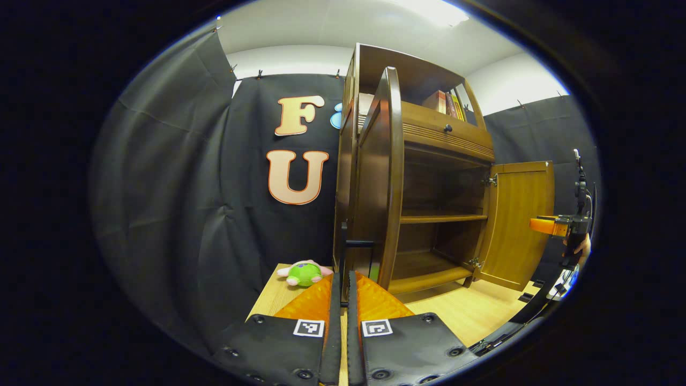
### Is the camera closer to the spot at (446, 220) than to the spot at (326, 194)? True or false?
true

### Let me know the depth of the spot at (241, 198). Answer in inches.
31.8

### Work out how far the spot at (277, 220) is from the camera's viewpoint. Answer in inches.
33.8

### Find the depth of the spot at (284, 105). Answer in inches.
33.3

